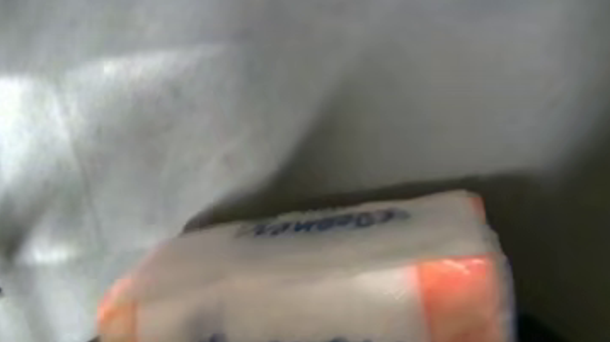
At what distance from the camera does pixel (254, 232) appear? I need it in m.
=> 0.08
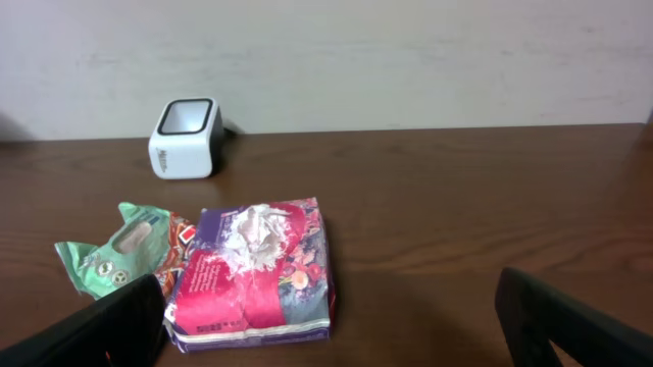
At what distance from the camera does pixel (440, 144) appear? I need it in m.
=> 0.55
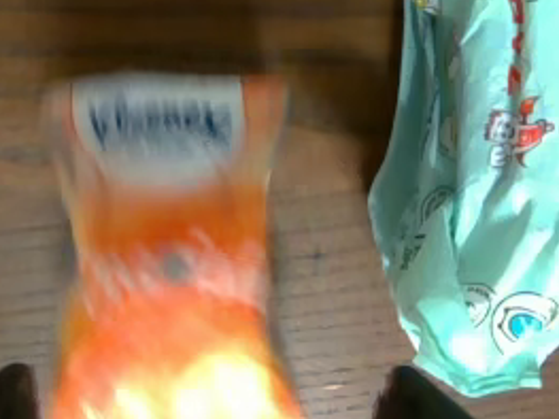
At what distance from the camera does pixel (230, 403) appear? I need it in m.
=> 0.14
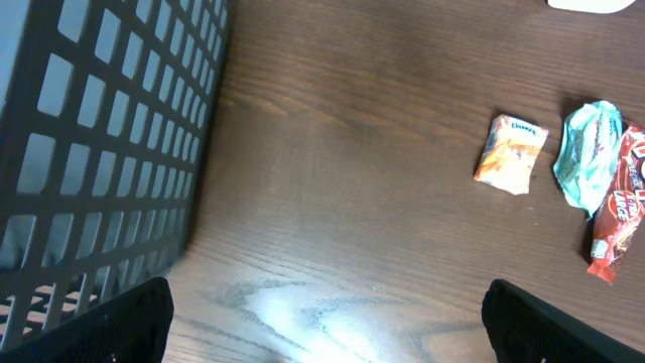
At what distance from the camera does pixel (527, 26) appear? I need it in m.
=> 0.38
